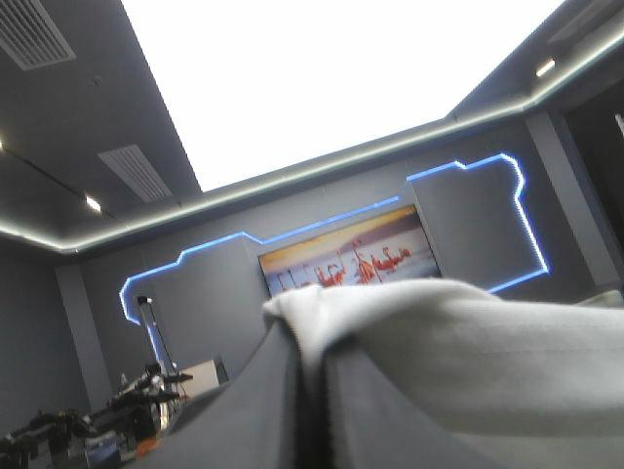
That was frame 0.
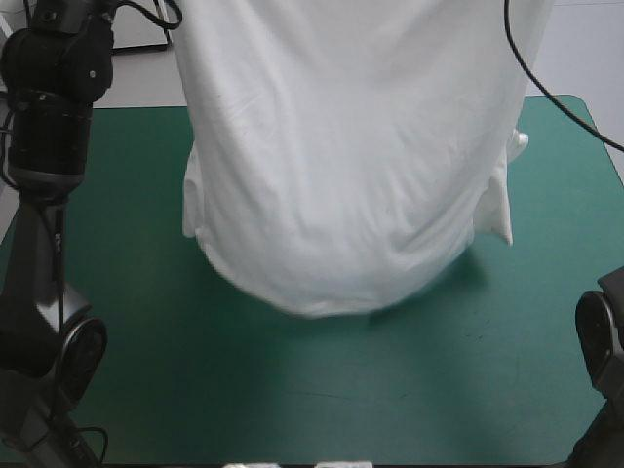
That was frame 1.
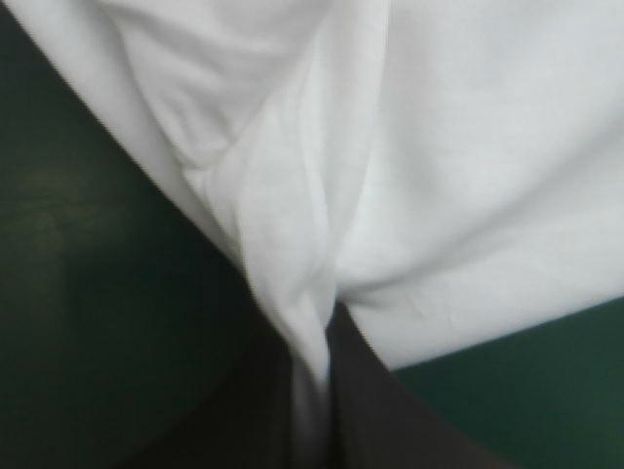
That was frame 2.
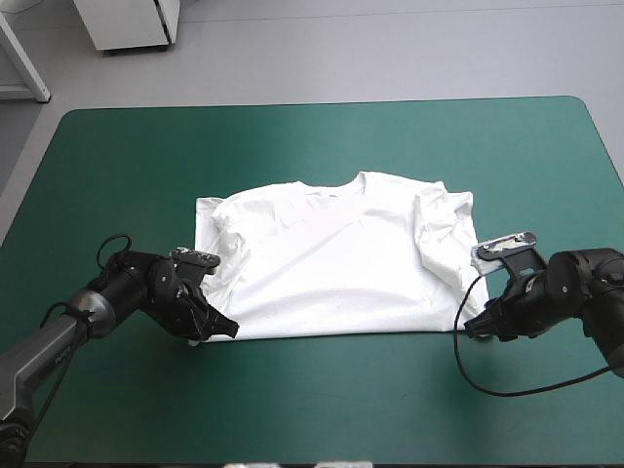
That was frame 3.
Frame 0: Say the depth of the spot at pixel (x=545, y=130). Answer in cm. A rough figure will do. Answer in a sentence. Relative to the camera, the spot at pixel (x=545, y=130) sits at a depth of 349 centimetres.
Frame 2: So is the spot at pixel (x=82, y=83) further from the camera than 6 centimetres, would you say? Yes
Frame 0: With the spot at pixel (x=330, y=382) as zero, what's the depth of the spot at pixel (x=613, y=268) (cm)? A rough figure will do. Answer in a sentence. The spot at pixel (x=613, y=268) sits deeper in the scene than the spot at pixel (x=330, y=382), by 315 centimetres.
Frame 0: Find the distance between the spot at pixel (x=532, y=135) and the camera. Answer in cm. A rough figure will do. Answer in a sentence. From the lens, the spot at pixel (x=532, y=135) is about 348 centimetres away.
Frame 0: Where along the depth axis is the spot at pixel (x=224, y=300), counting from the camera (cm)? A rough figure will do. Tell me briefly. The depth of the spot at pixel (x=224, y=300) is 301 centimetres.
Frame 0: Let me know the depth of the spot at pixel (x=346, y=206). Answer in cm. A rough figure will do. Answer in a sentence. The estimated depth of the spot at pixel (x=346, y=206) from the camera is 323 centimetres.
